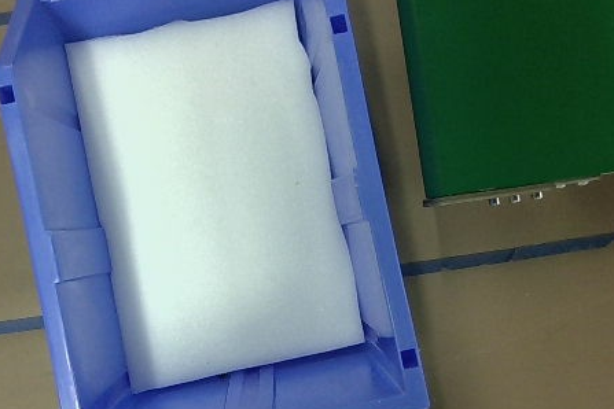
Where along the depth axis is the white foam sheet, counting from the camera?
about 45.6 cm
